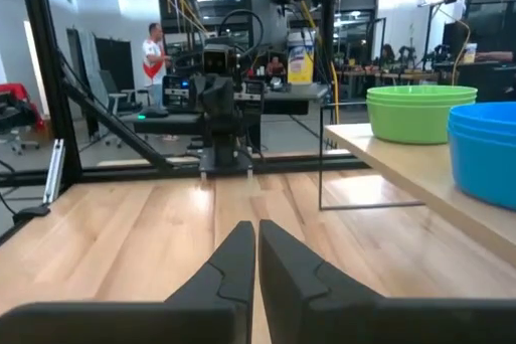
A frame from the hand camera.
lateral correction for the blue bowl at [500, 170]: right
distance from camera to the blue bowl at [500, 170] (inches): 8
